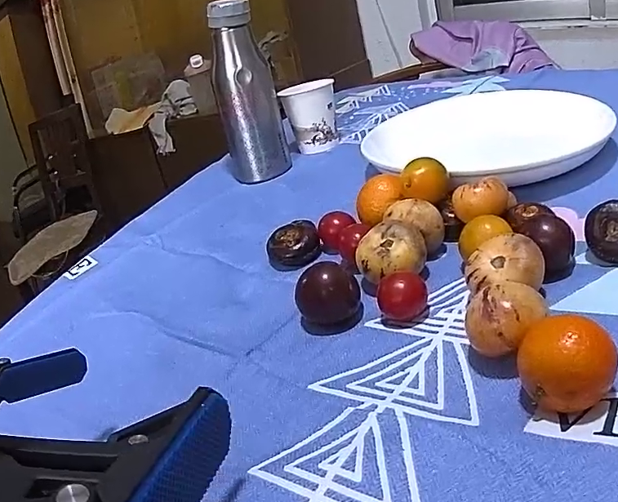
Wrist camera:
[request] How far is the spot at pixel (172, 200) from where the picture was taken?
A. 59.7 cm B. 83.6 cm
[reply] A.
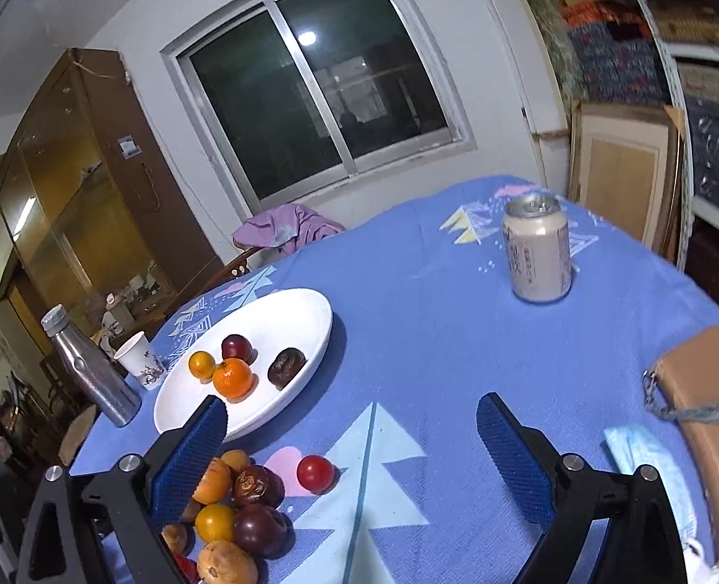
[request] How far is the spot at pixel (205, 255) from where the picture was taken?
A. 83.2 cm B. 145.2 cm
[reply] B.
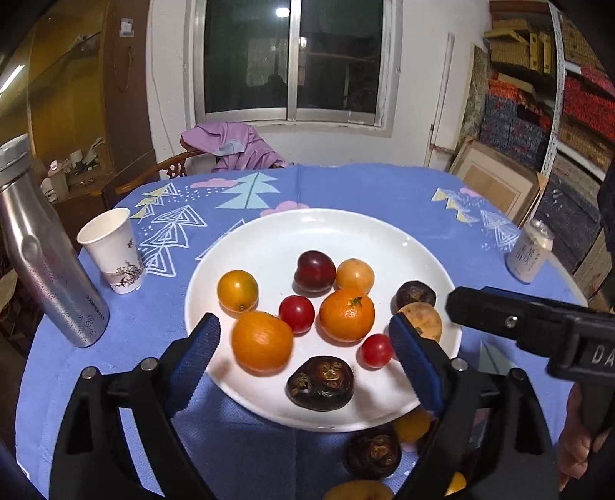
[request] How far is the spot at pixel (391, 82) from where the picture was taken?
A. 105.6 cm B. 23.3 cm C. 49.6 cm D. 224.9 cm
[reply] A.
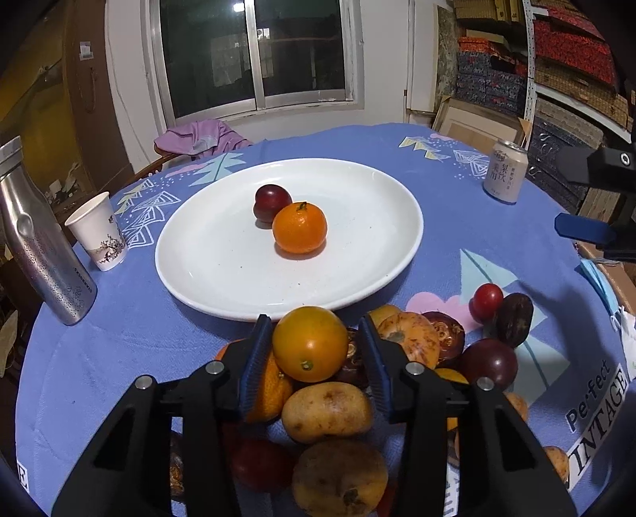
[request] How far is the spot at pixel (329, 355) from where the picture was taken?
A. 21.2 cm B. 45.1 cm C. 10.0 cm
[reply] C.
